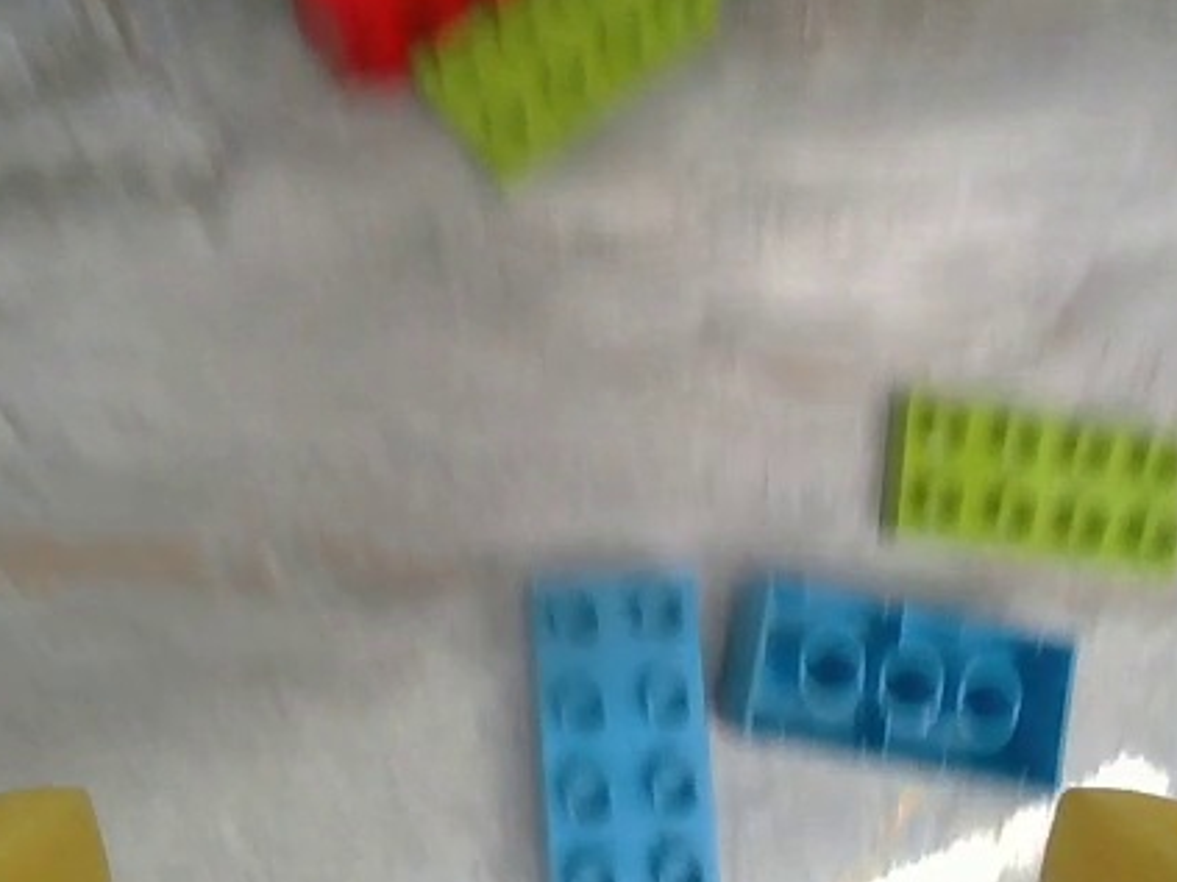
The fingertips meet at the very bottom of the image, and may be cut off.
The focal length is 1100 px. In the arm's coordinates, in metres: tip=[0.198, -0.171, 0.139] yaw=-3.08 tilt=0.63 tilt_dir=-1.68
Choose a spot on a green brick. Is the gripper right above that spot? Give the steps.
Green brick: at (1036, 482)
Going straight down, the gripper lands at: (491, 725)
Offset right in the picture ≈ 0.115 m
Offset up in the picture ≈ 0.049 m
Picture right, in the arm's axes = (cos(yaw), sin(yaw)) = (cos(-3.08), sin(-3.08)) = (-0.998, -0.062)
Picture up, in the arm's axes = (-sin(yaw), cos(yaw)) = (0.062, -0.998)
Move = offset right · picture right + offset up · picture up = 0.115 · (-0.998, -0.062) + 0.049 · (0.062, -0.998) = (-0.112, -0.056) m
New position = tip + move = (0.198, -0.171) + (-0.112, -0.056) = (0.086, -0.227) m
Length of the move = √((-0.112)² + (-0.056)²) = 0.125 m
Lined up (within 0.02 m)? 0.125 ≥ 0.02, so no
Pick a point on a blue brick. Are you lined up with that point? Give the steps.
Blue brick: at (621, 744)
Going straight down, the gripper lands at: (491, 725)
Offset right in the picture ≈ 0.024 m
Offset up in the picture ≈ -0.002 m
Picture right, in the arm's axes = (cos(yaw), sin(yaw)) = (cos(-3.08), sin(-3.08)) = (-0.998, -0.062)
Picture up, in the arm's axes = (-sin(yaw), cos(yaw)) = (0.062, -0.998)
Move = offset right · picture right + offset up · picture up = 0.024 · (-0.998, -0.062) + (-0.002) · (0.062, -0.998) = (-0.024, 0.001) m
New position = tip + move = (0.198, -0.171) + (-0.024, 0.001) = (0.174, -0.170) m
Length of the move = √((-0.024)² + 0.001²) = 0.024 m
Lined up (within 0.02 m)? 0.024 ≥ 0.02, so no
